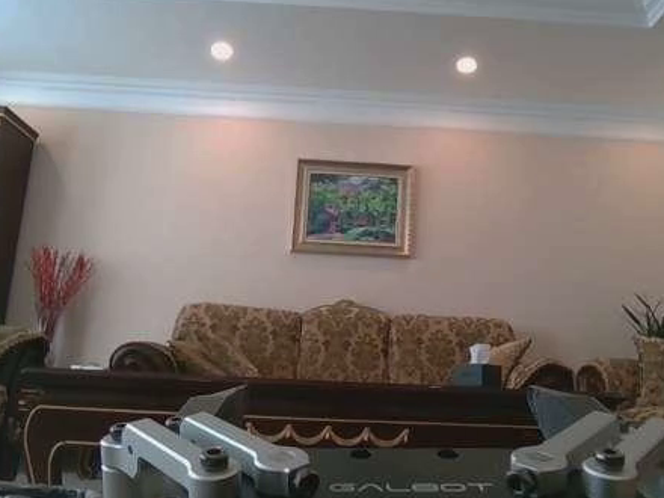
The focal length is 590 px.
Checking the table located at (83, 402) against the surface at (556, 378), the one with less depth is the table located at (83, 402).
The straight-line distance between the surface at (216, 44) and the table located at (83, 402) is 2.65 m.
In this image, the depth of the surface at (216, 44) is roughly 3.69 m.
